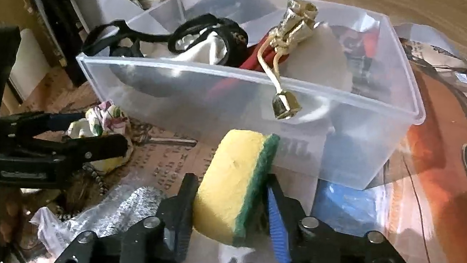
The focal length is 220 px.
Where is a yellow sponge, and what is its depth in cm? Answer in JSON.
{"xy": [229, 189], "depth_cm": 10.2}
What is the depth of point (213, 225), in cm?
9.6
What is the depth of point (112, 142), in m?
0.151
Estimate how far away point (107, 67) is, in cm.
15.0
